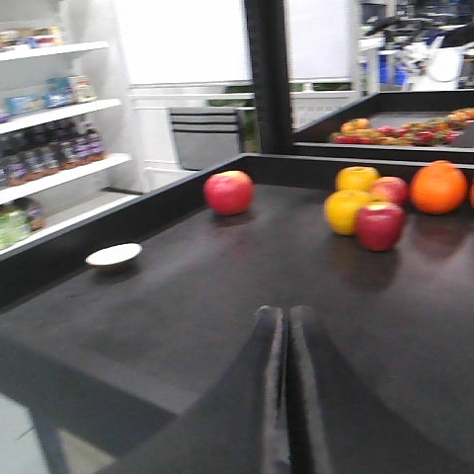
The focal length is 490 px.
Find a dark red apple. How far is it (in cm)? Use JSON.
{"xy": [380, 221], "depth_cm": 75.3}
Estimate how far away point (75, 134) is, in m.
2.709
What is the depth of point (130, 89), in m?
2.483
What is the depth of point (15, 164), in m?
2.457
